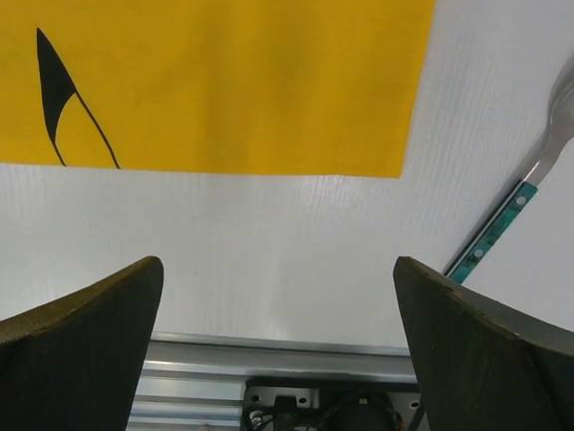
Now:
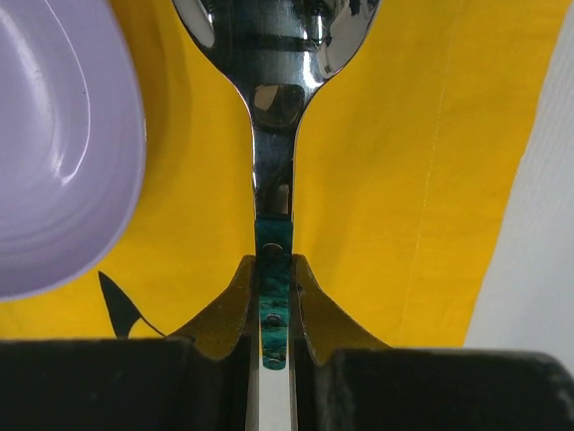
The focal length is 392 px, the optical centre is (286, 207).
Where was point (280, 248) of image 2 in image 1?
moved
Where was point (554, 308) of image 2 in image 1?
[450, 150]
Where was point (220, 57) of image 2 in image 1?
moved
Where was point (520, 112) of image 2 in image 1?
out of view
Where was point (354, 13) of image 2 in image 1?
moved
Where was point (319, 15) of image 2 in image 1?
out of view
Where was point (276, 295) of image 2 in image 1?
moved
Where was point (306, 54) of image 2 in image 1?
out of view
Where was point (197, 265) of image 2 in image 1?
[98, 34]
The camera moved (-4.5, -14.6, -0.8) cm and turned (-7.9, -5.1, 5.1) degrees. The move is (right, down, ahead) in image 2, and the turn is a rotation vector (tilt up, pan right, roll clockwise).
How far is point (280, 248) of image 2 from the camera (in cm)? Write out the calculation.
Match in image 1: it moved, so can't triangulate
Depth by eye: about 11.9 cm
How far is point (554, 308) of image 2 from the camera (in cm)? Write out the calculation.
Match in image 1: (450, 150)
Lens distortion: small
Corrected for the turn = (450, 150) rotated by (7.9, 5.1, -5.1) degrees = (490, 72)
Disparity in y = 72 - 308 = -236 px
Pixels from centre = 72 - 207 = -135 px
Depth = (focal length * move down - pixels from centre * move ahead) / disparity = (392 * (-14.6) - (-135) * (-0.8)) / (-236) = (-5723.2 - 108) / (-236) = -5831.2 / (-236) = 24.7 cm
